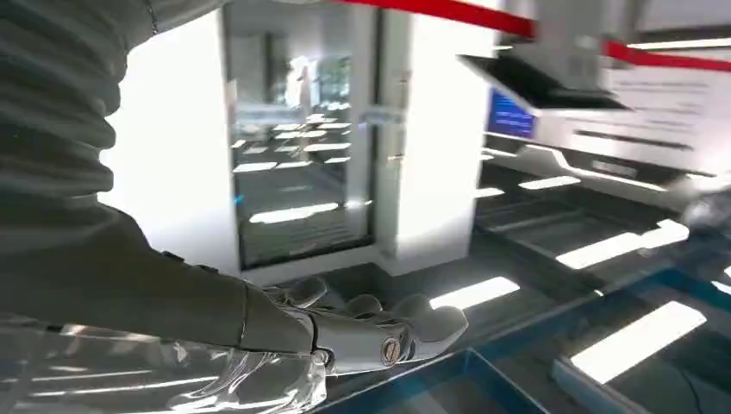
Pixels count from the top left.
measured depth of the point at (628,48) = 52 inches
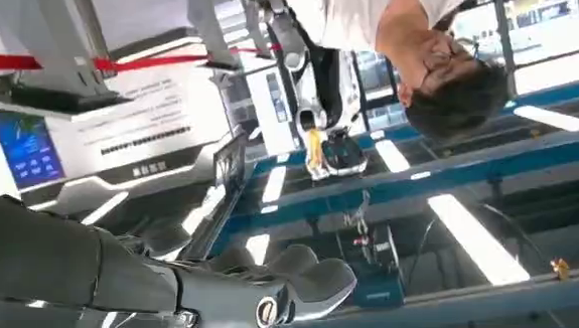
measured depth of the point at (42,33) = 50 inches
